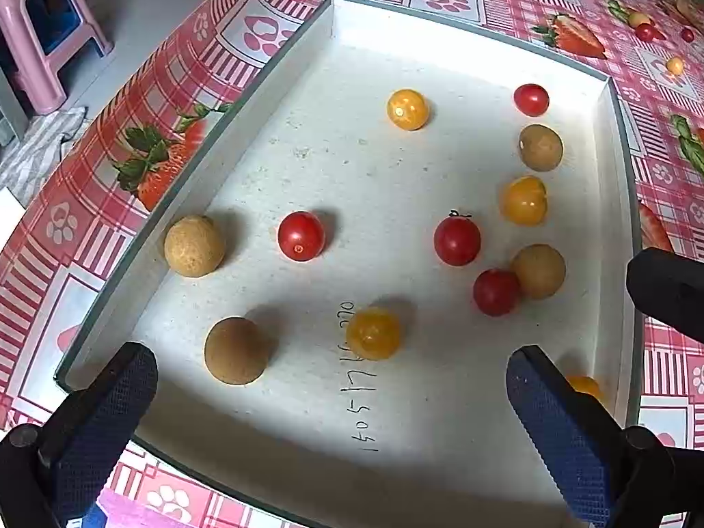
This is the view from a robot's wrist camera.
the red tomato at (300, 234) grasp width: 2cm.
the brown fruit at (236, 348) z distance from camera: 14cm.
